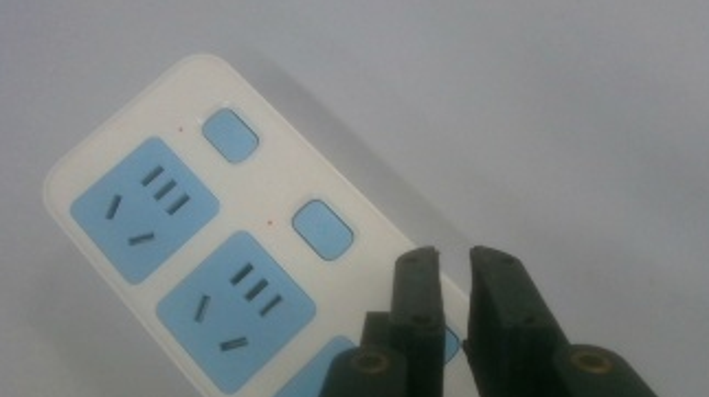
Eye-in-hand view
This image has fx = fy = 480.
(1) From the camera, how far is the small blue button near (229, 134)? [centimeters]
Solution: 14.4cm, roughly.
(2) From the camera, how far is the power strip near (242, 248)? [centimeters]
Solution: 13.6cm, roughly.
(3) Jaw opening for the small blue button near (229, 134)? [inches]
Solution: Something like 0.4in.
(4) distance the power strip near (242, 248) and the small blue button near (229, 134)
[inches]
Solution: Estimated: 1.4in.
